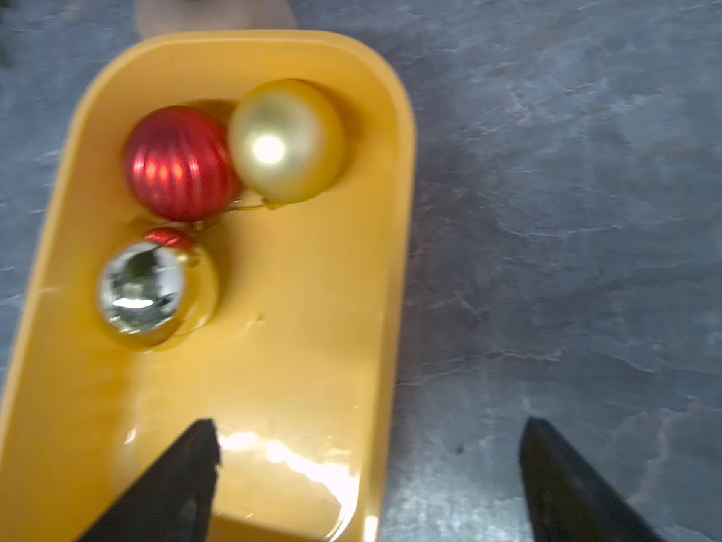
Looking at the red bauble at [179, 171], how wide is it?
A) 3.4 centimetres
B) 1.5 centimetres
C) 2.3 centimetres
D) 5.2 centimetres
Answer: D) 5.2 centimetres
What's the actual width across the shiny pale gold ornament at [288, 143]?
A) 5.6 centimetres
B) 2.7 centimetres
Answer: A) 5.6 centimetres
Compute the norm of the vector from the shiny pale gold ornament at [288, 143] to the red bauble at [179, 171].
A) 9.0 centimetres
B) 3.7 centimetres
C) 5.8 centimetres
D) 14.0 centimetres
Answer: C) 5.8 centimetres
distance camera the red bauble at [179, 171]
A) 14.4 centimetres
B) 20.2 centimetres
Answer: B) 20.2 centimetres
